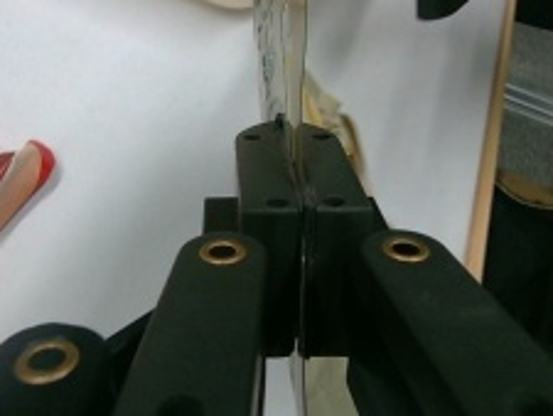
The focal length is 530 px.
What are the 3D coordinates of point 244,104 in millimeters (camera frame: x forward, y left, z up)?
(269, 16, 52)

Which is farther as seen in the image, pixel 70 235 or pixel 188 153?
pixel 188 153

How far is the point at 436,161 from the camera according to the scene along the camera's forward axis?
0.273 meters

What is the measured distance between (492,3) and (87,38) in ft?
0.857

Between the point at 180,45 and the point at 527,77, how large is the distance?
132.7 cm

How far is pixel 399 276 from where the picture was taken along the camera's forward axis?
0.235 feet

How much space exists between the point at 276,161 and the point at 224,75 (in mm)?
186

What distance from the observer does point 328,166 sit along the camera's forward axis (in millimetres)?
102

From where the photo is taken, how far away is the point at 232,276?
0.239 ft

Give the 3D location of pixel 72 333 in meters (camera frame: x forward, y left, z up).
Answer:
(0.061, 0.024, -0.015)

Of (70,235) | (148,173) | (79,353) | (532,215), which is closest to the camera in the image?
(79,353)

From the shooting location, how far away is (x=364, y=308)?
7.6 centimetres

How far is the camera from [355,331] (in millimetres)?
82

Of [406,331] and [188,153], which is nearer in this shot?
[406,331]

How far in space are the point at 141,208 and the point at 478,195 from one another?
0.163 m

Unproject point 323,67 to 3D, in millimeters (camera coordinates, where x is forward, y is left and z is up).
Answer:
(294, -26, 78)

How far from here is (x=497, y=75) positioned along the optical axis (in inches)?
12.53

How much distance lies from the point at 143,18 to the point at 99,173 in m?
0.107

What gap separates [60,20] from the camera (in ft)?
0.908

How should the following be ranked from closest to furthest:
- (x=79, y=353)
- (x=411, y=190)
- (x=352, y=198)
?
1. (x=79, y=353)
2. (x=352, y=198)
3. (x=411, y=190)

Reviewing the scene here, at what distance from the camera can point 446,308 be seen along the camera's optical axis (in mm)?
66

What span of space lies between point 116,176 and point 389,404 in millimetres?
187

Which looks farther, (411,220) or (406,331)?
(411,220)
